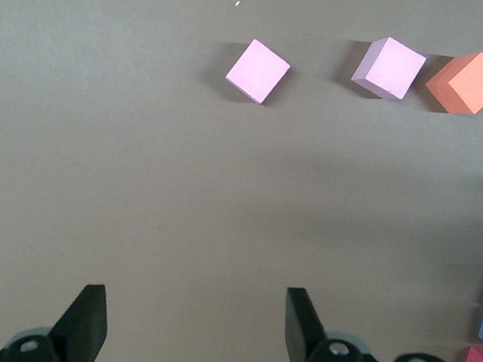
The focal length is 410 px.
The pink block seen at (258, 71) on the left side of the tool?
No.

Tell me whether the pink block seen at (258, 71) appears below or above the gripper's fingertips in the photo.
Above.

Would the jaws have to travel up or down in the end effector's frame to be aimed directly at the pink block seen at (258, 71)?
Up.

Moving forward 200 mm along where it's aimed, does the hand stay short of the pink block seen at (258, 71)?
Yes.

